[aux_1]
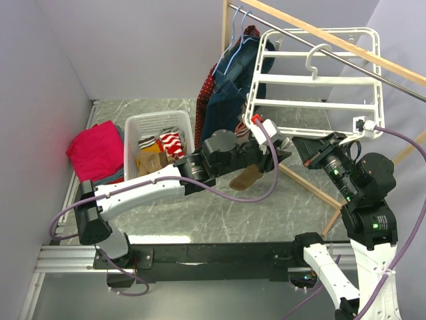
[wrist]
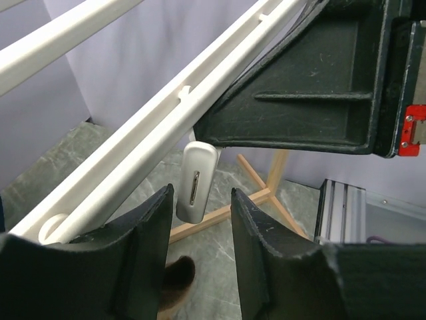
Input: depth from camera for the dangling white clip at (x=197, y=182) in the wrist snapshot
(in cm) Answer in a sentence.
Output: Measured from the camera, the dangling white clip at (x=197, y=182) in the wrist snapshot is 11.7 centimetres away.
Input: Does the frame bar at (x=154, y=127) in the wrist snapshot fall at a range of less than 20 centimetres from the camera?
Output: Yep
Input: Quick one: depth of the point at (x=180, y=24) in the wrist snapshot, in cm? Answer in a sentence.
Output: The camera is separated from the point at (x=180, y=24) in the wrist snapshot by 50.4 centimetres.
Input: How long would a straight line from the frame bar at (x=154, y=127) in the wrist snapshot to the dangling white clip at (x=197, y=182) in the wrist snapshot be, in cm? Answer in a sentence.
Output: distance from the frame bar at (x=154, y=127) in the wrist snapshot to the dangling white clip at (x=197, y=182) in the wrist snapshot is roughly 3.1 centimetres
